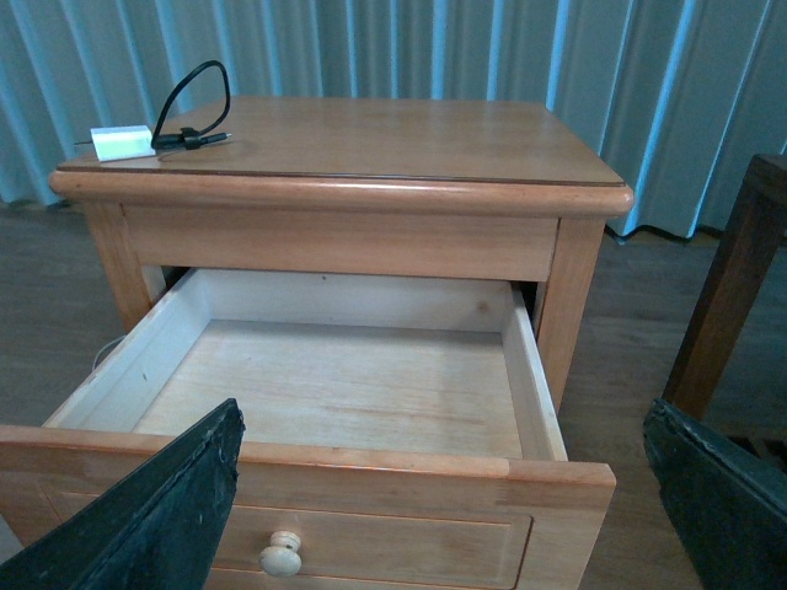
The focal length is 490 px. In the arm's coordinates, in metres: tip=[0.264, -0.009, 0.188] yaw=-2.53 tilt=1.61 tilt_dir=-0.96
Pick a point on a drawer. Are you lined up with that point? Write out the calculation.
Drawer: pixel (333, 382)
Going straight down, the gripper lands: below the picture
Gap right in the picture ~ -0.070 m
Gap up in the picture ~ 0.299 m
Picture right, in the arm's axes = (cos(yaw), sin(yaw)) = (cos(-2.53), sin(-2.53)) = (-0.819, -0.574)
Picture up, in the arm's axes = (-sin(yaw), cos(yaw)) = (0.574, -0.819)
Move = gap right * picture right + gap up * picture up = -0.070 * (-0.819, -0.574) + 0.299 * (0.574, -0.819) = (0.229, -0.205) m
Goal = tip + move = (0.264, -0.009) + (0.229, -0.205) = (0.493, -0.214) m
Distance to move = sqrt(0.229**2 + (-0.205)**2) = 0.307 m
Lined up (within 0.02 m)? 0.307 >= 0.02, so no
